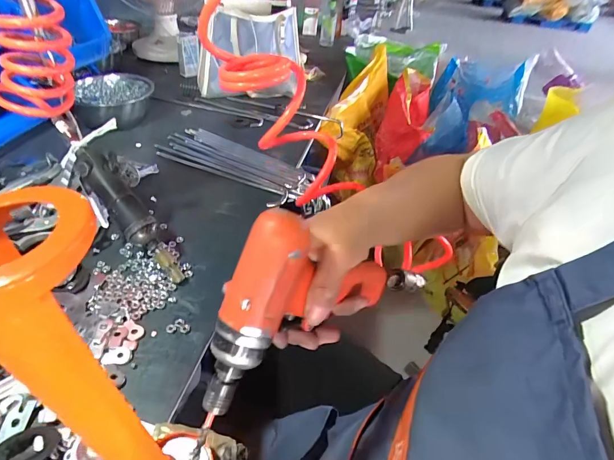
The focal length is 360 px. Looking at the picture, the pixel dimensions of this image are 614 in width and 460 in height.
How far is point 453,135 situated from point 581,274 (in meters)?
1.11

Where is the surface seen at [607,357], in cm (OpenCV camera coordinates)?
(15.2, 6.5, 19.1)

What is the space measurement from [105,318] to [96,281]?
75 millimetres

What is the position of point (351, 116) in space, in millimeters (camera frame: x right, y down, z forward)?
(125, -325, 1038)

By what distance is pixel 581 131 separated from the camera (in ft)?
0.81

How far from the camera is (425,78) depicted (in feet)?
3.91

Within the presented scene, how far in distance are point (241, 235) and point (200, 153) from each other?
9.67 inches

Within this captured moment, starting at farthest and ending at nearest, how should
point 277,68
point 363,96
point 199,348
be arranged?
point 363,96 → point 199,348 → point 277,68

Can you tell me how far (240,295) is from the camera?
0.23m

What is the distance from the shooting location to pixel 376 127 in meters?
1.23

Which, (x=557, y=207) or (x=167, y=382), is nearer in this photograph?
(x=557, y=207)

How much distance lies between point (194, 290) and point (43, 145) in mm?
522

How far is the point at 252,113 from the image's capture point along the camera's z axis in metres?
0.87

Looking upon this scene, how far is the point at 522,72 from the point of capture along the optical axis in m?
1.22

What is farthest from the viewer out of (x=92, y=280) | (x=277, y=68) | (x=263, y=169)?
(x=263, y=169)

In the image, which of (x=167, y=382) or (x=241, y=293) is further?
(x=167, y=382)

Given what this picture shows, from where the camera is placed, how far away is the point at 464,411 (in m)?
0.24

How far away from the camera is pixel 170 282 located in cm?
45.0

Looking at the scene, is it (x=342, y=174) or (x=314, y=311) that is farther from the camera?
(x=342, y=174)

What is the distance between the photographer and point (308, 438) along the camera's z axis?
0.44 metres

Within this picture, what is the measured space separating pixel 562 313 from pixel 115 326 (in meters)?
0.40

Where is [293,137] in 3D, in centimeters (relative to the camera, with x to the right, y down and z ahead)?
(-1.7, -10.8, 41.9)
